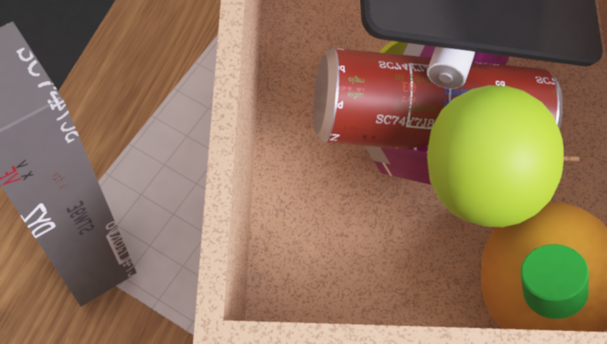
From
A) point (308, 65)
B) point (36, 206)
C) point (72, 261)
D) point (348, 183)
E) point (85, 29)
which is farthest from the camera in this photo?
point (85, 29)

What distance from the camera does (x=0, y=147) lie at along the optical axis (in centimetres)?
34.5

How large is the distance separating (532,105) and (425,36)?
0.214 ft

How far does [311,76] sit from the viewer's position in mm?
589

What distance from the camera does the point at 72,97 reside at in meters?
0.580

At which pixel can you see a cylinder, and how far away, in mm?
[555,281], 420 mm

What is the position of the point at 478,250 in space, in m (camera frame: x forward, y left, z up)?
(0.536, -0.107, -0.048)

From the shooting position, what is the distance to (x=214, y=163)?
37.1 cm

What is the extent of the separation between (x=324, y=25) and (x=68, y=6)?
33.48 inches

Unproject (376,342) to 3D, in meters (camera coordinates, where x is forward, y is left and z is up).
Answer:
(0.338, -0.028, -0.066)

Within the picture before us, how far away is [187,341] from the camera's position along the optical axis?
20.05 inches

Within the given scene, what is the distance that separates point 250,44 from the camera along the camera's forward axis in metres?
0.471

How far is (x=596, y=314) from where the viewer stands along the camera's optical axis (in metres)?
0.452

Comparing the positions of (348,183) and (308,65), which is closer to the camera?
(348,183)

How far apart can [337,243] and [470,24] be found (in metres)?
0.157

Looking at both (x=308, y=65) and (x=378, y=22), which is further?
(x=308, y=65)

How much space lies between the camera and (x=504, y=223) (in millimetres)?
437

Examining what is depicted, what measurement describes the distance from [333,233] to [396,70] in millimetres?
117
